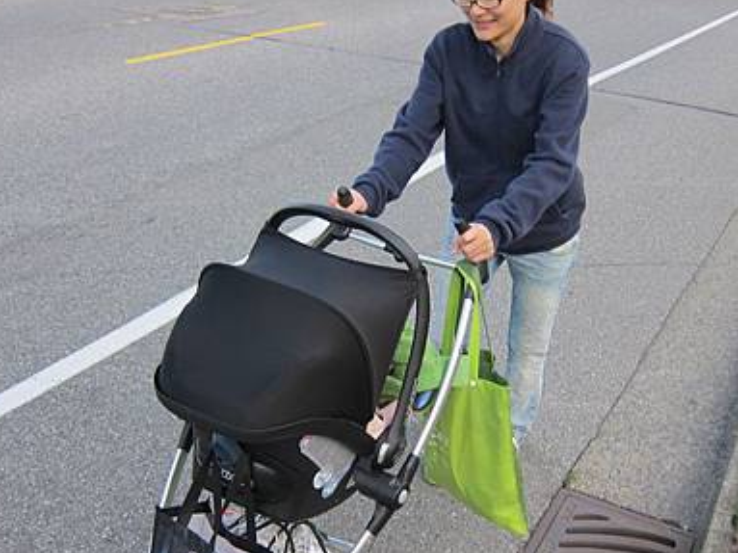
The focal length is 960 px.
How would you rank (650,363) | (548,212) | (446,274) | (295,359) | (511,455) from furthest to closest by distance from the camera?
(446,274)
(650,363)
(548,212)
(511,455)
(295,359)

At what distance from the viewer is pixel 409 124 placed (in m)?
2.98

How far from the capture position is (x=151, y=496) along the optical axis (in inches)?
129

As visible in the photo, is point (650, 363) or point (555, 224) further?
point (650, 363)

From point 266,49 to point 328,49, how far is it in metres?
0.65

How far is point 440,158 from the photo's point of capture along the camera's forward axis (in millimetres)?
6757

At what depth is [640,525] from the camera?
3254mm

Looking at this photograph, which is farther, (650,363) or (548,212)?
(650,363)

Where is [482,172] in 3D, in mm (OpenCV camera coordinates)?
(354, -323, 2982)

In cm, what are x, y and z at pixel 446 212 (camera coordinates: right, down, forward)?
(47, -39, 583)

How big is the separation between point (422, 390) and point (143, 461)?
1.38 metres

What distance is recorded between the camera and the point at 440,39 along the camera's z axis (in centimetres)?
292

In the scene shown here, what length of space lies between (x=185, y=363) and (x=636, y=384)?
2.57 meters

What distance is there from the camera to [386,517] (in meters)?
2.25

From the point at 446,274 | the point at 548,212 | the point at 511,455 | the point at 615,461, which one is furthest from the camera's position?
the point at 446,274

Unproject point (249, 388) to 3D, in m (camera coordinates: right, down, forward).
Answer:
(-0.25, 0.23, 1.99)

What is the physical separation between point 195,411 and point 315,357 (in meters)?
0.28

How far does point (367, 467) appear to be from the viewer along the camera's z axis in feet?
7.39

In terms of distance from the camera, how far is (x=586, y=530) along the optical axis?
323 cm

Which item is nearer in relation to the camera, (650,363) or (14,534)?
(14,534)

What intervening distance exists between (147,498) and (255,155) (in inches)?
150

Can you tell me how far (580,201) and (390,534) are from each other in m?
1.27

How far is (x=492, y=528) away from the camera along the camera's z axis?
3.21m
